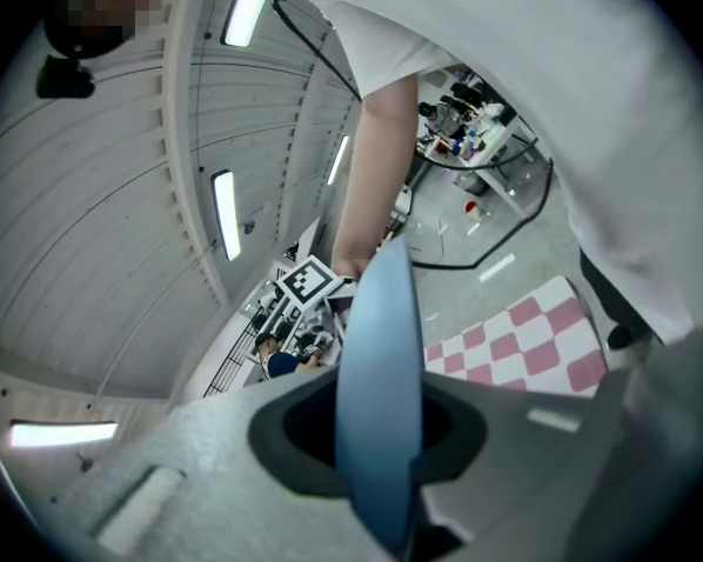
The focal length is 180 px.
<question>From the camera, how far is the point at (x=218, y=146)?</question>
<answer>It's roughly 132 cm from the lens.</answer>
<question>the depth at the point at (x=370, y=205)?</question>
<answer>Roughly 25 cm.</answer>
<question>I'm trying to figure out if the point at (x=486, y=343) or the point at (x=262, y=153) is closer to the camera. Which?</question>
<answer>It looks like the point at (x=486, y=343) is nearer.</answer>
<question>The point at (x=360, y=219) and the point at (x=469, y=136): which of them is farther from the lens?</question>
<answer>The point at (x=469, y=136) is further away.</answer>
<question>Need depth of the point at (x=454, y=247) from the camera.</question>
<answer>242 cm, roughly.</answer>
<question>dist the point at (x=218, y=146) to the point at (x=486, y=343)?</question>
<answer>That's roughly 257 cm.</answer>
